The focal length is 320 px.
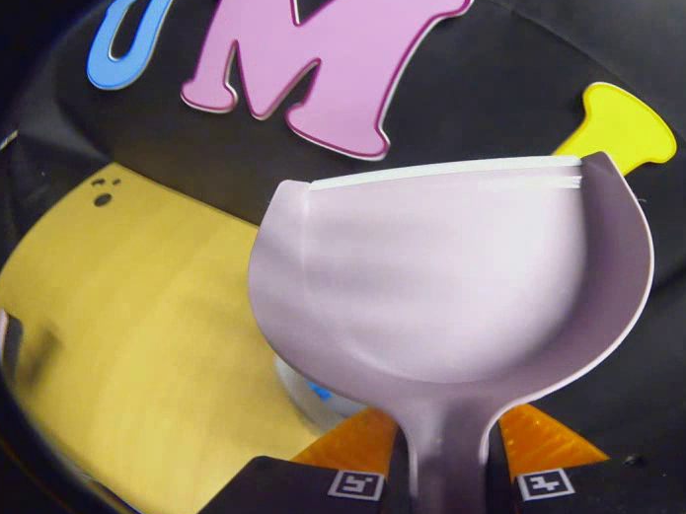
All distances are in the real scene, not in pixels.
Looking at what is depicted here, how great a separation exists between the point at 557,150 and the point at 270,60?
0.389 m

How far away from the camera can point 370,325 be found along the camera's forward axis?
0.164 meters

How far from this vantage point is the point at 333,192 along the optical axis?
0.650ft

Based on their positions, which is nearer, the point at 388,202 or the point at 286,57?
the point at 388,202

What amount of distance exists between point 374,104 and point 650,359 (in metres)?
0.677

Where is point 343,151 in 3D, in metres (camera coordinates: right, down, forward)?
(-0.007, -0.158, 0.404)

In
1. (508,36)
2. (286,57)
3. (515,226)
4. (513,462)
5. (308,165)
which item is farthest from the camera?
(308,165)

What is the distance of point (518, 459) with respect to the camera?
0.067 meters

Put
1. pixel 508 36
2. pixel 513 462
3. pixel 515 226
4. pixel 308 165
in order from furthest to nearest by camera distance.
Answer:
1. pixel 308 165
2. pixel 508 36
3. pixel 515 226
4. pixel 513 462

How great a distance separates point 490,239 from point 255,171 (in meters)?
0.435

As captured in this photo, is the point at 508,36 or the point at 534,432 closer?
the point at 534,432

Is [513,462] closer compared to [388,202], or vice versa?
[513,462]

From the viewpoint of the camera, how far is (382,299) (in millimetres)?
166

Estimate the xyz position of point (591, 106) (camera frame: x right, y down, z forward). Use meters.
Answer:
(0.258, -0.200, 0.233)

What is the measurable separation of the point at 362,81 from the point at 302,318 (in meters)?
0.316

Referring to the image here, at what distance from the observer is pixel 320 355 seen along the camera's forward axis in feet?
0.471

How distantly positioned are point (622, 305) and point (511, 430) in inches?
3.02

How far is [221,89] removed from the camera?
382 mm

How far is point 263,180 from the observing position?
1.649 ft

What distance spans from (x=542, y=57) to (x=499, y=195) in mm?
247

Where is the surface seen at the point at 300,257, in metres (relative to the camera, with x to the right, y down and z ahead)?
(-0.026, 0.000, 0.191)

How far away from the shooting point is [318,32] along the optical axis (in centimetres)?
29.0

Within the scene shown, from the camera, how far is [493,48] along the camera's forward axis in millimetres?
244
